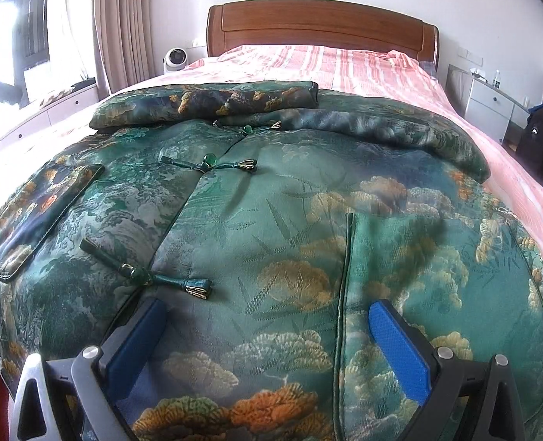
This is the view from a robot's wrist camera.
Query: Work out how far the point at (x=361, y=422) is from the camera's viewpoint. Measure in mm. A rough figure will do.
Result: 62mm.
Query: Work out how far the point at (x=320, y=342) is from the camera's viewpoint. Measure in mm. A rough figure will do.
Result: 89mm.
Query: Work out how far the point at (x=294, y=205) is from the camera's viewpoint. Measure in mm. A rough figure will do.
Result: 140mm.
Query: Work out how far the point at (x=201, y=108) is from the camera's viewpoint. Measure in mm. A rough figure will do.
Result: 259mm.
Query: Work out how far the point at (x=290, y=424) is from the camera's viewpoint. Measure in mm. A rough figure will do.
Result: 64mm.
Query: Work out how far the point at (x=324, y=374) is from the camera's viewpoint. Measure in mm. A rough figure will do.
Result: 79mm.
Query: More than 40mm between the camera and the point at (x=393, y=416)? True or false?
Result: True.
Query: Compute the norm of the vector from the point at (x=290, y=424) to the point at (x=393, y=416). Measure in mm. A rough figure will do.
Result: 41mm.
